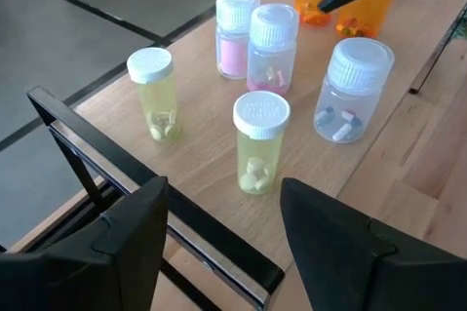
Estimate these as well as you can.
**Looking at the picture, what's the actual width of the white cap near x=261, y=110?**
2.6 cm

